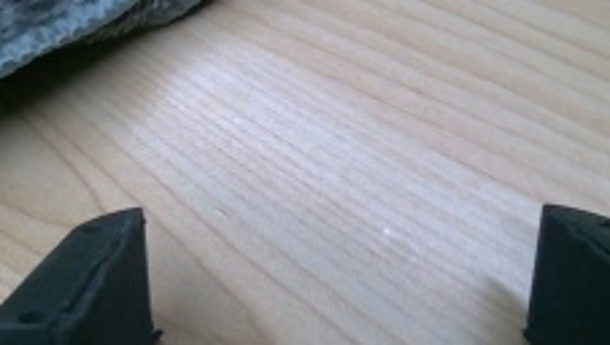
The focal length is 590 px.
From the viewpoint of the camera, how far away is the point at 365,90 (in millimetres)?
139

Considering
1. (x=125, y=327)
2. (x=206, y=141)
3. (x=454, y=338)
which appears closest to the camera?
(x=125, y=327)

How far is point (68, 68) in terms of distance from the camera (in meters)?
0.14

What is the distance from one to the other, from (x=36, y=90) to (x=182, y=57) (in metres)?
0.04

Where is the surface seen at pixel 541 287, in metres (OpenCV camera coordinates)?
(0.037, 0.018, 0.091)

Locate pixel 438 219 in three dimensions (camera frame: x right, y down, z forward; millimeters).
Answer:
(28, 10, 124)

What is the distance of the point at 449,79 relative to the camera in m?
0.14

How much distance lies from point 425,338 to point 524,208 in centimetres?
3.6

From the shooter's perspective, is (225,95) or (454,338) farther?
(225,95)

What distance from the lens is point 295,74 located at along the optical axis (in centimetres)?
14.1

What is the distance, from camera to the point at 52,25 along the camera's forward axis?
0.405 ft

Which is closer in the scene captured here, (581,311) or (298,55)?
(581,311)

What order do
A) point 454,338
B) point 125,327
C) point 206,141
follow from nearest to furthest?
point 125,327, point 454,338, point 206,141

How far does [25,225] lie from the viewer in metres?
0.12

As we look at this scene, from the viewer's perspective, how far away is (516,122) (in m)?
0.14

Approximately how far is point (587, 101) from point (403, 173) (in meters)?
0.05

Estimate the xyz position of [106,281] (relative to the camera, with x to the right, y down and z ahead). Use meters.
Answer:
(-0.025, 0.014, 0.074)

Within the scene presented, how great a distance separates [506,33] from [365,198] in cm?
5.8

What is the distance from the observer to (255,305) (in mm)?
115

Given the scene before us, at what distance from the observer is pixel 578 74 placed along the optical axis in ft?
0.46

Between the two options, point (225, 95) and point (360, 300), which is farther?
point (225, 95)

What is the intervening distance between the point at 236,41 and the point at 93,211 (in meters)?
0.05

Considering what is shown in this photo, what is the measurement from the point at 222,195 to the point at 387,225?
1.40 inches
